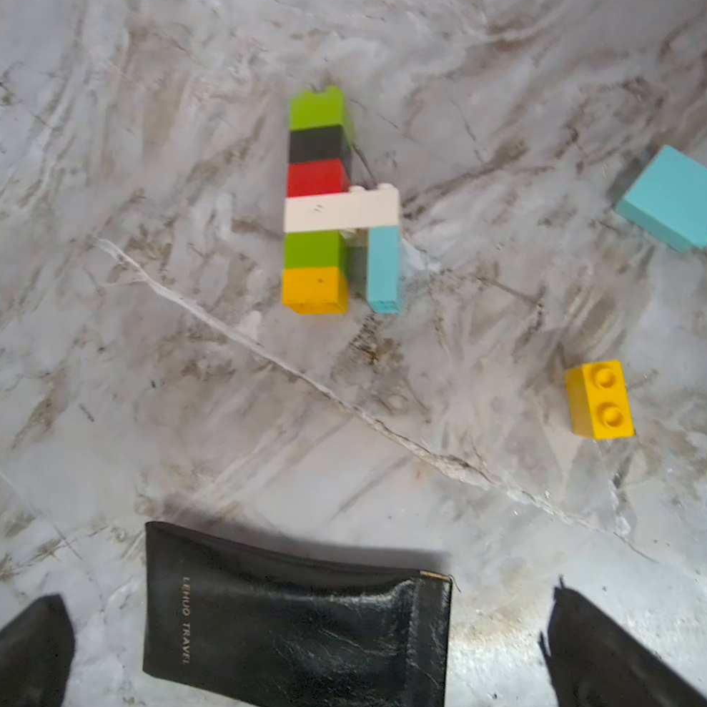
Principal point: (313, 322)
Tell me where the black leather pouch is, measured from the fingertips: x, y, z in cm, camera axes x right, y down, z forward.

(0.3, 9.8, 16.4)

